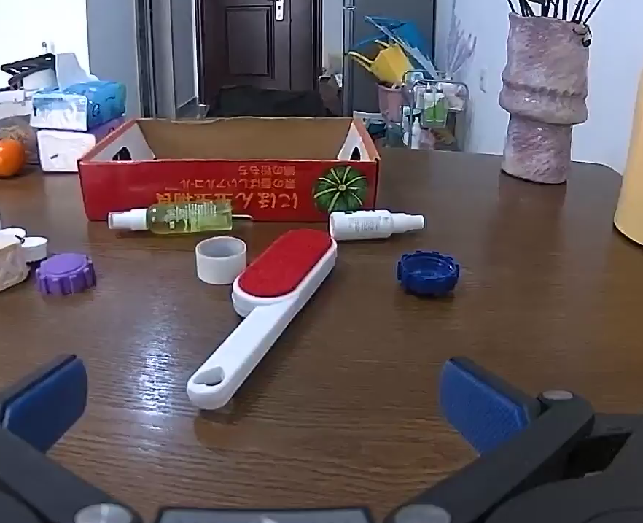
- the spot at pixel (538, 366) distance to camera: 0.37 metres
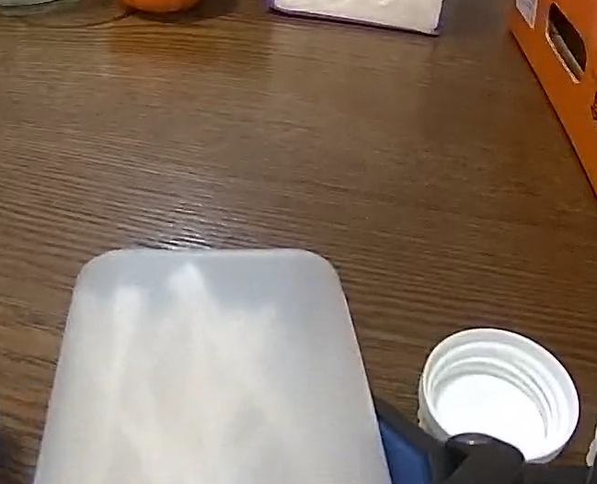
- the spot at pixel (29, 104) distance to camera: 0.28 metres
